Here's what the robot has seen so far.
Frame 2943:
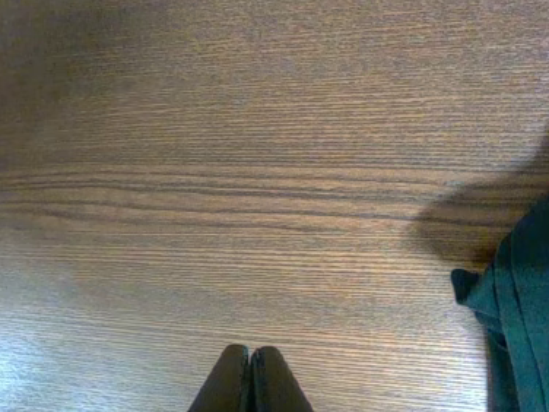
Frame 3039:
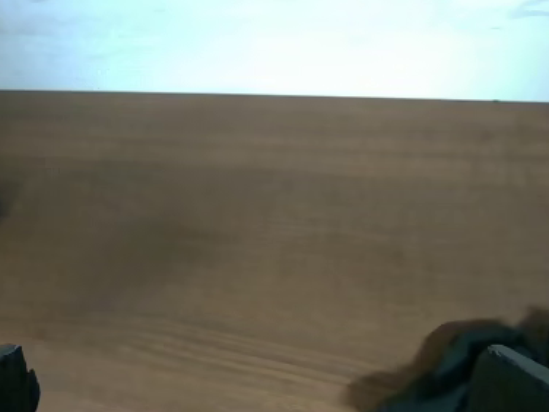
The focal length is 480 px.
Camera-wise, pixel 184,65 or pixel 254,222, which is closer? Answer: Pixel 254,222
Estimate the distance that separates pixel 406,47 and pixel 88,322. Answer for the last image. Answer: Approx. 52.5 cm
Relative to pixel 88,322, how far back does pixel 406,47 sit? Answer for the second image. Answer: Approx. 9.4 cm
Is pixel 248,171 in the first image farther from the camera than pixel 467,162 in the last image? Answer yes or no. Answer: No
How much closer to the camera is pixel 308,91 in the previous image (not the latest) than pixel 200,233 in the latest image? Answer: 31.6 cm
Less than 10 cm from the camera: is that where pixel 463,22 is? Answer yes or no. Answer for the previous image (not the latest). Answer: No
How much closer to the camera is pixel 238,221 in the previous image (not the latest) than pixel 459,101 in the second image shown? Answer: 38.6 cm
